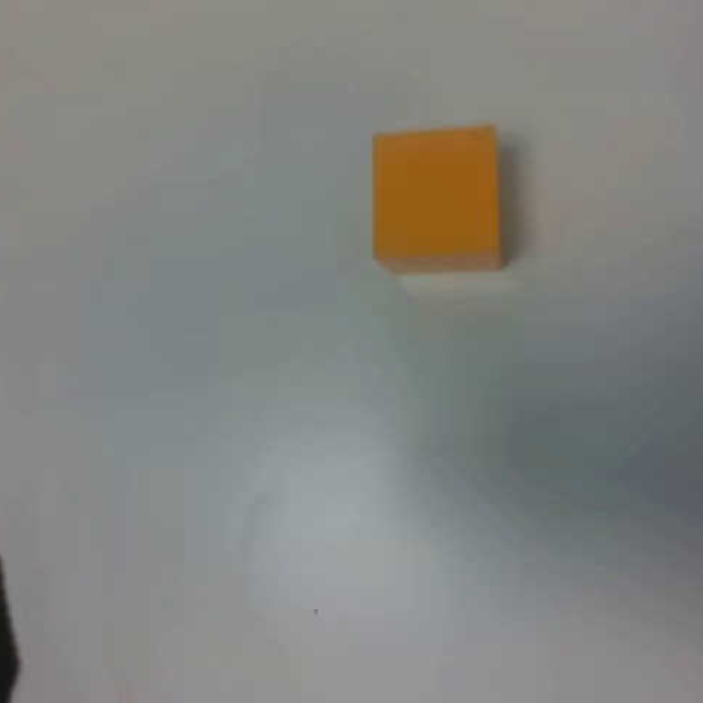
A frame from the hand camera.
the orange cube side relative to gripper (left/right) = right
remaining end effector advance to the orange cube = 7.4 inches
